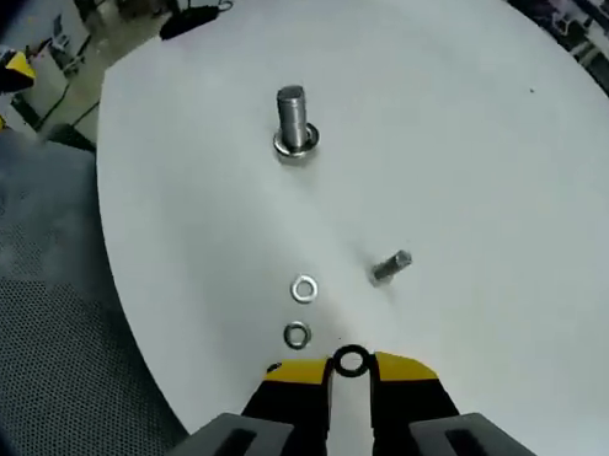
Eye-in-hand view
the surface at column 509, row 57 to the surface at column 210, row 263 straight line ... 55.6 centimetres
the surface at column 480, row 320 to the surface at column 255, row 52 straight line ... 37.4 centimetres
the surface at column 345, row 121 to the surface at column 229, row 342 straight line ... 20.8 centimetres
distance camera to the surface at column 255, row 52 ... 27.2 centimetres
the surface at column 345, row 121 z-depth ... 22.3 centimetres
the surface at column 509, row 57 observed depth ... 28.1 centimetres
